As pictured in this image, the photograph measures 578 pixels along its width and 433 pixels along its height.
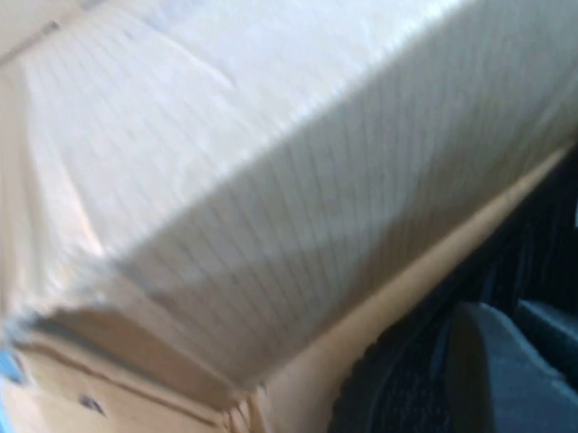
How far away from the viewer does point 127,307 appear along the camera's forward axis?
112 millimetres

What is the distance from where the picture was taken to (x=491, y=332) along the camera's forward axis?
0.097 meters

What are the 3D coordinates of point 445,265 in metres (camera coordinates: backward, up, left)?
(-0.205, -0.018, -0.056)

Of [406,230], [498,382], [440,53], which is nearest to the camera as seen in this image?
[498,382]

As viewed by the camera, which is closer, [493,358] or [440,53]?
[493,358]

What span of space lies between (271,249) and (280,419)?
0.089m

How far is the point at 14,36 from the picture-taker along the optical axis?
254 mm

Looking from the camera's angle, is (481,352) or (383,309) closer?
(481,352)

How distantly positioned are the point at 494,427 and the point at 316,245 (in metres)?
0.079

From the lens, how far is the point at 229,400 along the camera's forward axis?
7.20 inches

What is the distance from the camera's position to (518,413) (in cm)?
7.2

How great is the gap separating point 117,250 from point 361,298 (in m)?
0.106

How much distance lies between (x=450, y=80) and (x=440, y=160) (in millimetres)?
30

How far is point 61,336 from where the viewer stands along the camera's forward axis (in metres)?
0.109

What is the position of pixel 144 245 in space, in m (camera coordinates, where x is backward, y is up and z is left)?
(-0.107, -0.005, 0.027)

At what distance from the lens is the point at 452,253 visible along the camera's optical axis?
0.674 feet

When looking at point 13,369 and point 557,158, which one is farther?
point 557,158

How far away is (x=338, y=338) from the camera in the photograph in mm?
200

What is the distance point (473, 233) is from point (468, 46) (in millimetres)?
97

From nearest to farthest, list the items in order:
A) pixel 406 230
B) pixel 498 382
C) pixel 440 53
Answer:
pixel 498 382 < pixel 440 53 < pixel 406 230

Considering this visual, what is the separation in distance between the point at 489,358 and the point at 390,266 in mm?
100

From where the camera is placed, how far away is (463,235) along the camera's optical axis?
0.677ft

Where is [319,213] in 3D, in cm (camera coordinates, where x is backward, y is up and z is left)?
(-13.4, 0.1, -0.7)
